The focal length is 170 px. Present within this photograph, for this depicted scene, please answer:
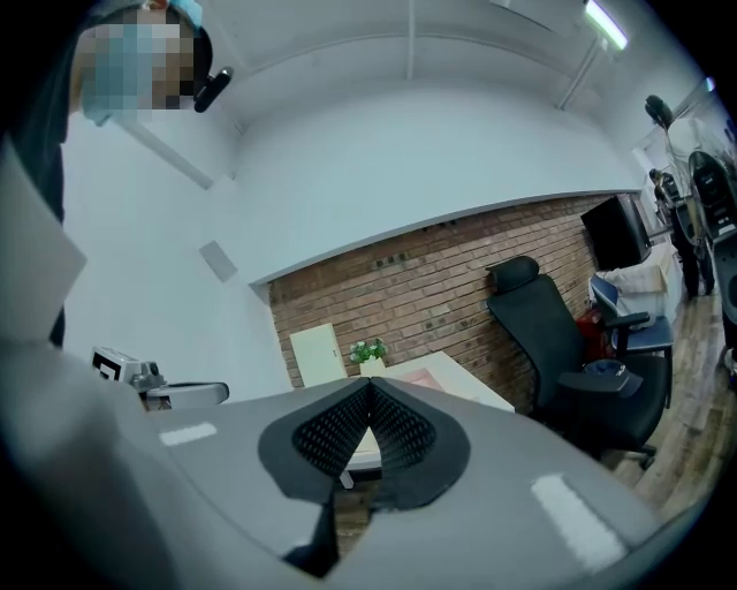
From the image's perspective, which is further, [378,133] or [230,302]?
[378,133]

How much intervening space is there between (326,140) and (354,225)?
2.481ft

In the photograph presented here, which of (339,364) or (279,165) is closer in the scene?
(339,364)

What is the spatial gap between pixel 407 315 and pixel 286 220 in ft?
2.865

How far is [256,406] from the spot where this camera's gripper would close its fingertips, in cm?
6.5

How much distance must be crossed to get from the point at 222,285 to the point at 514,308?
5.068ft

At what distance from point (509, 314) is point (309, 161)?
4.750 feet

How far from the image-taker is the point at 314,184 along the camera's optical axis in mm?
925

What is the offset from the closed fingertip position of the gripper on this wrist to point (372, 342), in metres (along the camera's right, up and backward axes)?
(0.018, -0.231, -0.819)

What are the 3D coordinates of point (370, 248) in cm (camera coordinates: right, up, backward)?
(-0.2, 24.9, -100.1)

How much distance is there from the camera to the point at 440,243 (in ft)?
3.157

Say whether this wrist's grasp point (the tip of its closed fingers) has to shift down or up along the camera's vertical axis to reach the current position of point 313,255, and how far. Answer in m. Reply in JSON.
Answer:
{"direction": "up", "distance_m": 0.238}

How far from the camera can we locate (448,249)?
95.3 cm

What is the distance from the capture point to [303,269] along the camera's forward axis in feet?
3.376

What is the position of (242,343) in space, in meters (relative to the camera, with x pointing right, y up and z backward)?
(-0.645, -0.268, -0.740)

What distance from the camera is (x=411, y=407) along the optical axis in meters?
0.064

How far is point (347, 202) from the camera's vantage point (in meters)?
0.890

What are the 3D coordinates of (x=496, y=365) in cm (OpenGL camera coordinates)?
(72.6, -43.2, -82.6)

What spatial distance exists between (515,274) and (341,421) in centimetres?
103.3

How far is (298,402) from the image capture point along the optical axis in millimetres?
63

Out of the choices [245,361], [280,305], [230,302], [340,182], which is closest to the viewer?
[245,361]

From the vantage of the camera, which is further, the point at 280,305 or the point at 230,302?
the point at 280,305

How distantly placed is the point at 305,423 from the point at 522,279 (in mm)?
1086

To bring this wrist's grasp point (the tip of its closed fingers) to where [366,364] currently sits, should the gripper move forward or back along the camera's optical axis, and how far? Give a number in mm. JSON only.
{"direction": "forward", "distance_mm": 710}

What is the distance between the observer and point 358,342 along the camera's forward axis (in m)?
0.844

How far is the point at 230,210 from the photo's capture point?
876 mm

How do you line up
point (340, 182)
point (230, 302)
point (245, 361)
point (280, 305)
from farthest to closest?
point (280, 305) > point (340, 182) > point (230, 302) > point (245, 361)
